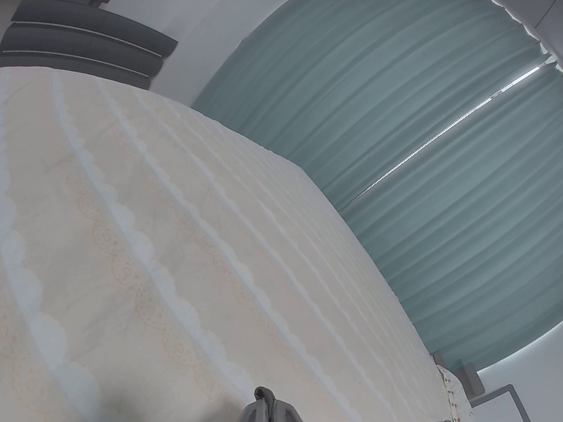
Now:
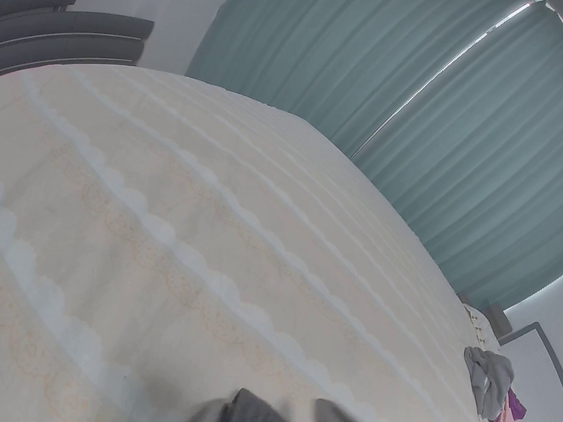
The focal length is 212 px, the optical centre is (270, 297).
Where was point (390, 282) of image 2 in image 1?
[364, 370]
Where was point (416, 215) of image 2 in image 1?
[399, 272]
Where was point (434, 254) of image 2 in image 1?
[413, 312]
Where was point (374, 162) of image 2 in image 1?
[364, 216]
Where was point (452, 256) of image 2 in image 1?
[431, 315]
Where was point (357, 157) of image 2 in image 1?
[348, 210]
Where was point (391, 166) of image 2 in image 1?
[380, 222]
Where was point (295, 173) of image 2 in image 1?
[271, 234]
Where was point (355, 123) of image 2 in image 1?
[350, 176]
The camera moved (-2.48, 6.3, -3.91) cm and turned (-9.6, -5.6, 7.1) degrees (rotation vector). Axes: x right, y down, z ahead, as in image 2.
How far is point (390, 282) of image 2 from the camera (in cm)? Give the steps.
In image 1: (364, 370)
Lens distortion: too large to triangulate
Estimated depth ~ 31.4 cm
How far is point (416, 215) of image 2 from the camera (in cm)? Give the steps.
In image 1: (399, 272)
Lens distortion: too large to triangulate
Estimated depth ~ 124.5 cm
